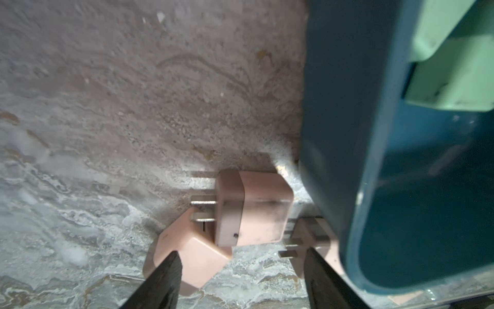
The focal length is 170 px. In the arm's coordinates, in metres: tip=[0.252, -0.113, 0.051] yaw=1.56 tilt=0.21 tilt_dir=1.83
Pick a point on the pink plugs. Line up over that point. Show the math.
Pink plugs: at (254, 209)
Going straight down, the gripper lands at: (239, 238)
Error right in the picture ≈ 0.009 m
Error up in the picture ≈ 0.020 m
Picture right, in the arm's axes = (cos(yaw), sin(yaw)) = (cos(1.56), sin(1.56)) = (0.011, 1.000)
Picture up, in the arm's axes = (-sin(yaw), cos(yaw)) = (-1.000, 0.011)
Move = error right * picture right + error up * picture up = 0.009 * (0.011, 1.000) + 0.020 * (-1.000, 0.011) = (-0.020, 0.009) m
New position = tip + move = (0.252, -0.113) + (-0.020, 0.009) = (0.232, -0.104) m
Length of the move = sqrt((-0.020)^2 + 0.009^2) = 0.022 m
Lined up to begin with (within 0.02 m)? 0.022 >= 0.02, so no
